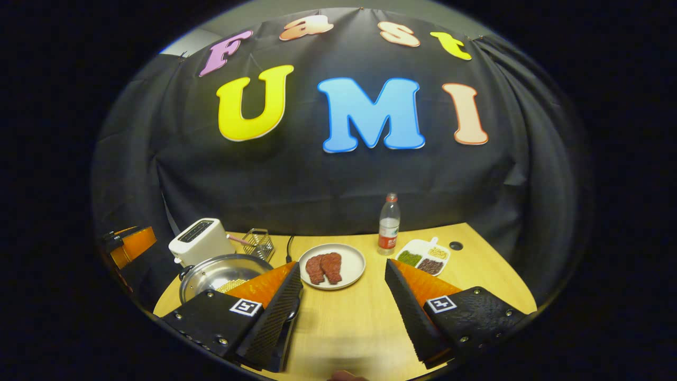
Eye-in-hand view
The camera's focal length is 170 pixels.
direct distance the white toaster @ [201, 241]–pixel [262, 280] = 16.2 inches.
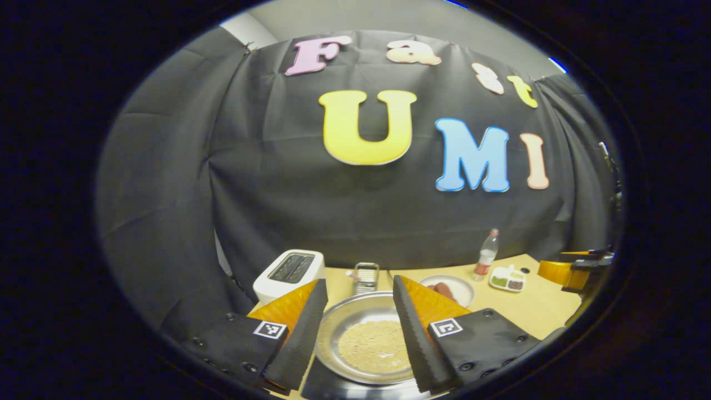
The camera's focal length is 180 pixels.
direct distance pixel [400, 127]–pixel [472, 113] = 14.2 inches.
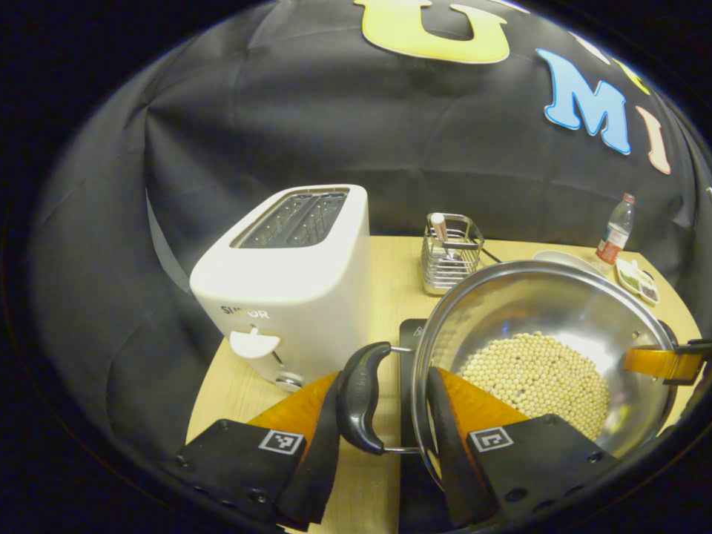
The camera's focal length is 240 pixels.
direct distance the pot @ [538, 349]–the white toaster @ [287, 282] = 9.9 inches.
